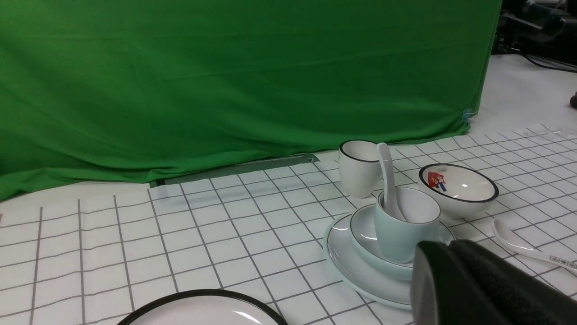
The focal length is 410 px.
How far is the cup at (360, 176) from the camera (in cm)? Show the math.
Actual span: about 9.3 cm
Endpoints: (354, 140), (365, 197)
Span in the image = sqrt((365 - 354)^2 + (197 - 140)^2) = 58 px
Depth = focal length * actual span / span in the image = 410 * 9.3 / 58 = 65.7 cm
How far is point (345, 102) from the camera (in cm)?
76.7
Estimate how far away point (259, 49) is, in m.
0.66
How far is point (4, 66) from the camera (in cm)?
53.7
